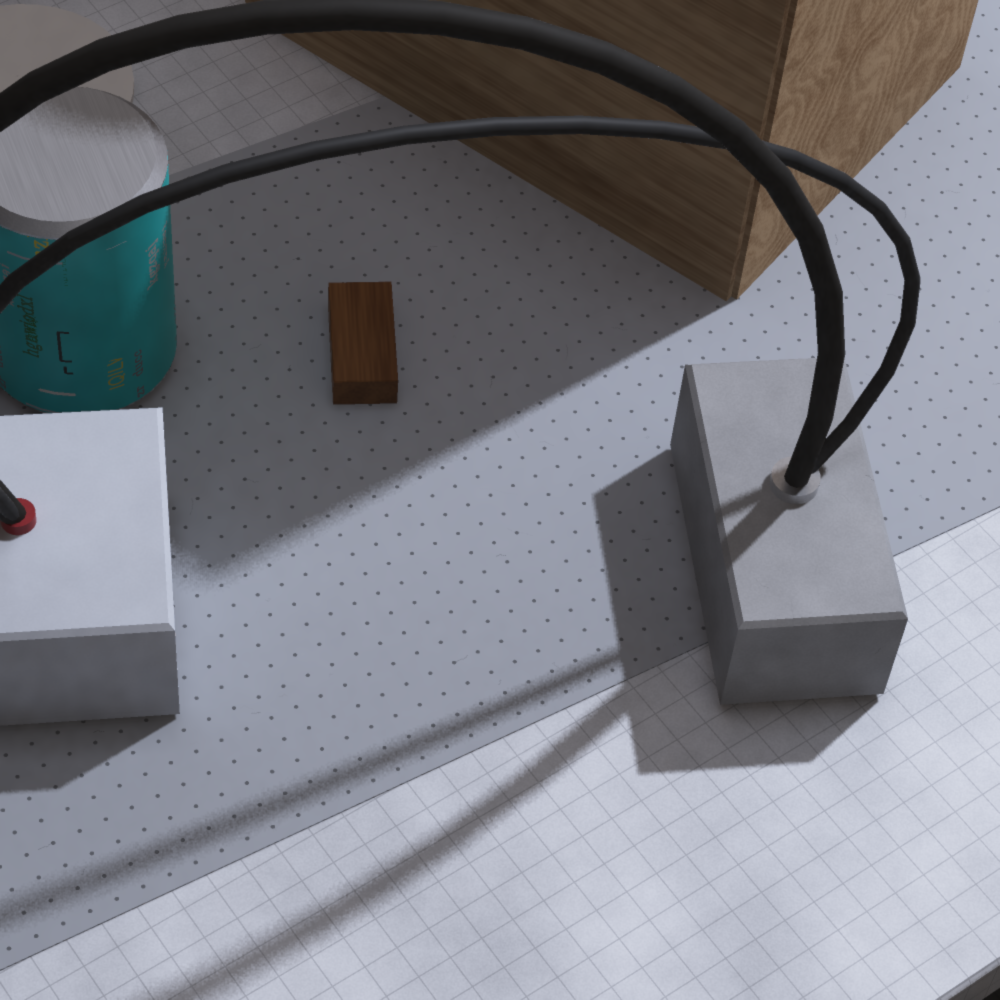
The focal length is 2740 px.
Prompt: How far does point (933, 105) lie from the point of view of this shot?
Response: 117 centimeters

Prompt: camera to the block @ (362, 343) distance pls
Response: 105 centimeters

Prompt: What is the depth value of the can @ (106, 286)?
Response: 98 centimeters

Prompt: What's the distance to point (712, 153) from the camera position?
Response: 104 centimeters

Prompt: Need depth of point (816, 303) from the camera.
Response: 87 centimeters

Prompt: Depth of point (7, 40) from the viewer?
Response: 115 centimeters

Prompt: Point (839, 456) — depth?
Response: 99 centimeters

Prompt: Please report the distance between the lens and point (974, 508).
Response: 104 centimeters

